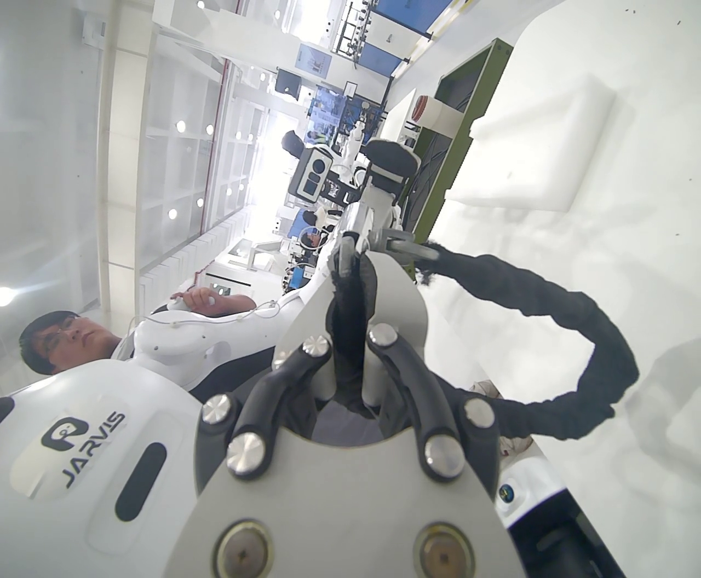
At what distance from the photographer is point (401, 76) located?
15.940ft

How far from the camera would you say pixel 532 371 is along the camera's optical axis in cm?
31.8

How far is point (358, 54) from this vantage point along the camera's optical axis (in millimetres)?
4555

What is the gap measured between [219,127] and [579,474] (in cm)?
758.7

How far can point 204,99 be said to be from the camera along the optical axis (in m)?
5.395

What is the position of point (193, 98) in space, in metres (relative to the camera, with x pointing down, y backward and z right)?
(-3.669, -5.072, -3.146)

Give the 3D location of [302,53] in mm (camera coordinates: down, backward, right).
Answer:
(-4030, -4485, -826)

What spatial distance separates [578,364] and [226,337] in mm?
513

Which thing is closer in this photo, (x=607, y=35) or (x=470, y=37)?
(x=607, y=35)

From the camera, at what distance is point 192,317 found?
18.30 inches

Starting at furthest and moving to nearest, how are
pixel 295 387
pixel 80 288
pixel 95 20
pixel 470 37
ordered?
1. pixel 80 288
2. pixel 95 20
3. pixel 470 37
4. pixel 295 387

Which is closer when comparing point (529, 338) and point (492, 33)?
point (529, 338)

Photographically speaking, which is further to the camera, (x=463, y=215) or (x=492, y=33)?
(x=492, y=33)

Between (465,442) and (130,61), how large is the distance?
5694mm

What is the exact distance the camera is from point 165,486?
23.6 cm

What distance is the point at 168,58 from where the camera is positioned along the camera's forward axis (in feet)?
13.541

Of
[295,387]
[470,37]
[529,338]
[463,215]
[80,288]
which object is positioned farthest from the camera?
[80,288]

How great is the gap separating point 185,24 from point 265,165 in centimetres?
311.0

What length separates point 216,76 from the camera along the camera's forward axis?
5433 mm

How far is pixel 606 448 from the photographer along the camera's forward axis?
0.222m

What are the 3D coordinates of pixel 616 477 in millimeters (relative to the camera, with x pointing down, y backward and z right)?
(176, -207, 237)

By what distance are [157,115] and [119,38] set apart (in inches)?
47.03

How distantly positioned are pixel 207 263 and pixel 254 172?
261.6cm
